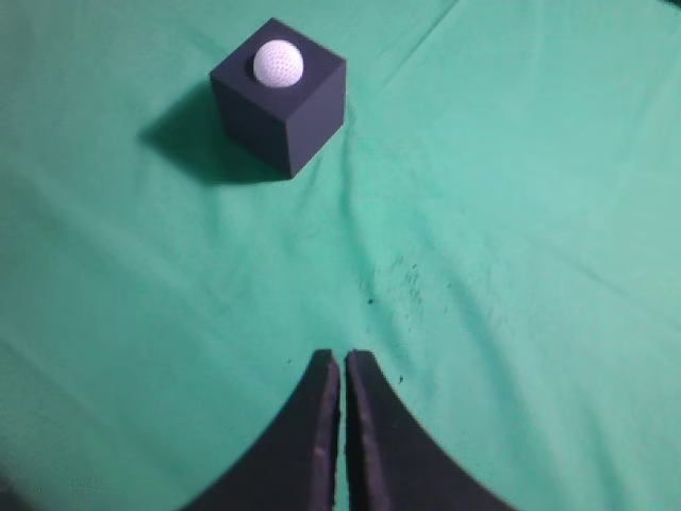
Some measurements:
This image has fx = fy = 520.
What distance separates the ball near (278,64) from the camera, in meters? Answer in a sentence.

Relative to the camera, the ball near (278,64) sits at a depth of 0.410 meters.

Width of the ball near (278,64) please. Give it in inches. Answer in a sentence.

A gripper closing on the ball near (278,64) needs an opening of about 1.5 inches.

